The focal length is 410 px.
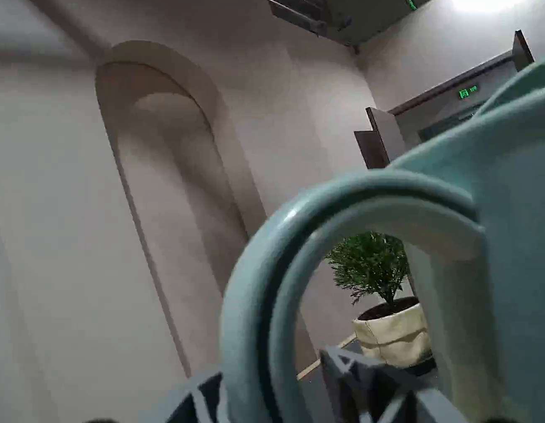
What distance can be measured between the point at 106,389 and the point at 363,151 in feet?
10.446

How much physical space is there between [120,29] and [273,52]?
4.100ft

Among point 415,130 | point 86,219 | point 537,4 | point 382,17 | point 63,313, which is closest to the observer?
point 63,313

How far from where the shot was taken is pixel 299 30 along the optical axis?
3.778 meters

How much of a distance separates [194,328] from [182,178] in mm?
772

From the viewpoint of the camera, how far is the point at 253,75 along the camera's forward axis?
2606mm

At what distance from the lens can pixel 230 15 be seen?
2.669 meters

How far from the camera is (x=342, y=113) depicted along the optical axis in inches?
152.32

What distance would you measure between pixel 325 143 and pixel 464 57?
73.56 inches

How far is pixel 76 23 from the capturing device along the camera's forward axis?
1.754 meters

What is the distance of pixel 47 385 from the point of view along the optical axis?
120.1cm

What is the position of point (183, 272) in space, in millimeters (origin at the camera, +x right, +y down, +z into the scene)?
(-430, 287, 1940)

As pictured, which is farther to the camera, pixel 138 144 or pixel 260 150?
pixel 260 150

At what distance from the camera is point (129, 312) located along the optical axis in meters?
1.482

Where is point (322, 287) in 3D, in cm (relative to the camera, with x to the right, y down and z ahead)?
(28.8, 44.3, 235.7)

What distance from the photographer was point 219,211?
2.246 m

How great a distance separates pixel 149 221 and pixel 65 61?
76.2 cm

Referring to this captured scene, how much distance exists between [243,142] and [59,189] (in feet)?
3.519

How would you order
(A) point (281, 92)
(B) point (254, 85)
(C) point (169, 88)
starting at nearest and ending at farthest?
(C) point (169, 88), (B) point (254, 85), (A) point (281, 92)

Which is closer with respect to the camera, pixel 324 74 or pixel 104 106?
pixel 104 106

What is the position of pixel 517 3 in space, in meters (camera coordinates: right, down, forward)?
(2.304, -2.017, 3.511)

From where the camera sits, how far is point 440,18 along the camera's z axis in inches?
158.96
